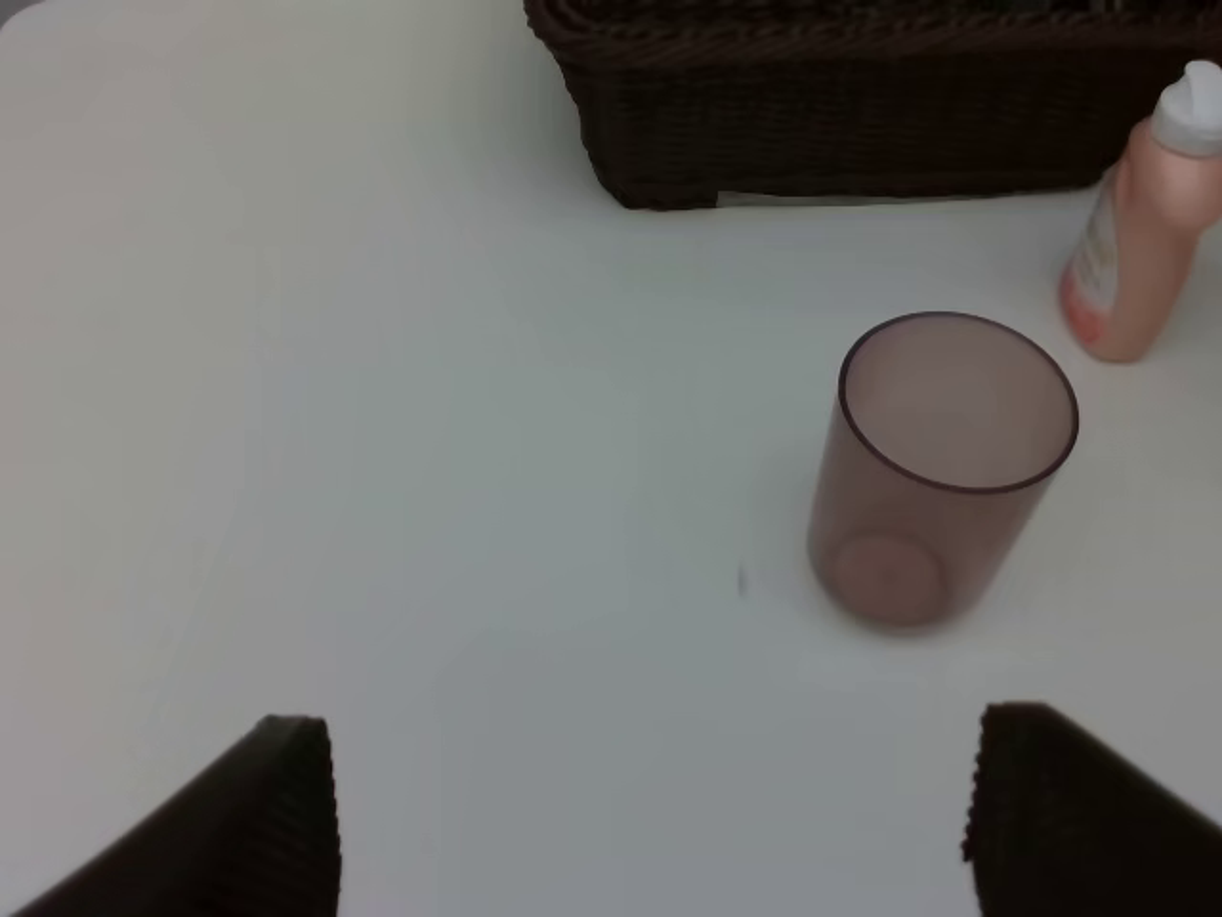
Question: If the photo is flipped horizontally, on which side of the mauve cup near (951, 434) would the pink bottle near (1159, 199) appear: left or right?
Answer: left

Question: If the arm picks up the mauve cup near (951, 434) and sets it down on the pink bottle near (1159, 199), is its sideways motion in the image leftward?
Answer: no

